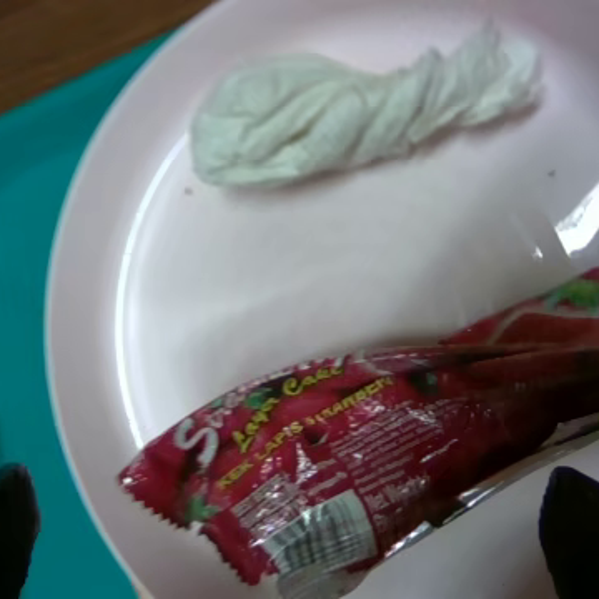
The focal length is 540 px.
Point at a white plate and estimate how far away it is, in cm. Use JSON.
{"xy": [215, 283], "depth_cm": 16.2}
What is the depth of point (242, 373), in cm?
16.2
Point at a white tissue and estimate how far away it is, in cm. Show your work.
Location: (300, 117)
Opposite edges: (192, 141), (538, 59)
Size in pixels = sqrt((538 - 192)^2 + (141 - 59)^2) = 356 px
True size ≈ 8.8 cm
Distance from the camera = focal length * true size / size in pixels = 540 * 8.8 / 356 = 13.3 cm
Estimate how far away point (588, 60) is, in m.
0.112
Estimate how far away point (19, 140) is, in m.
0.196
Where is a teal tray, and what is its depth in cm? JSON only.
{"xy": [0, 183], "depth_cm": 21.0}
